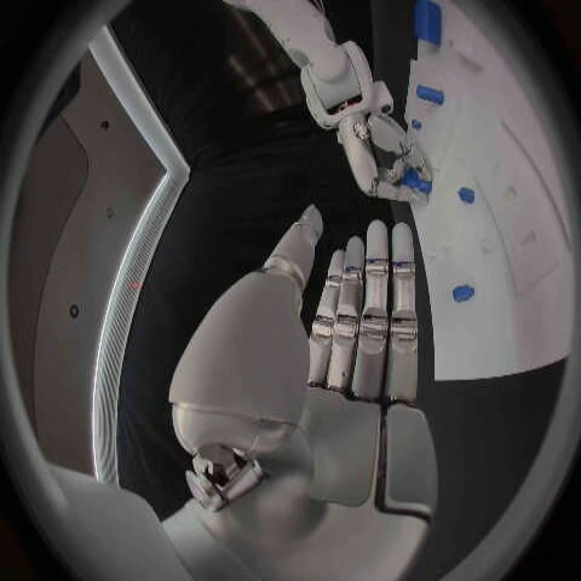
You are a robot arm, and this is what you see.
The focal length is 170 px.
**how far between the surface at (164,424) and the surface at (263,212)
In cm, please.**
108.4 cm

**Which is farther out, the surface at (276,218) or the surface at (294,133)?**
the surface at (294,133)

**how far away is the surface at (208,256) from the surface at (276,218)
In cm, please.**
42.8 cm

**The surface at (263,212) — depth in cm?**
91.9 cm

**Please compare the surface at (172,225) and the surface at (164,424) and say which is nearer to the camera.**
the surface at (164,424)

**Which one is closer to the lens, the surface at (208,256) or the surface at (166,386), in this image?**
the surface at (166,386)

**Between the surface at (166,386) and the surface at (172,225), what's the distance in cm?**
95.6 cm

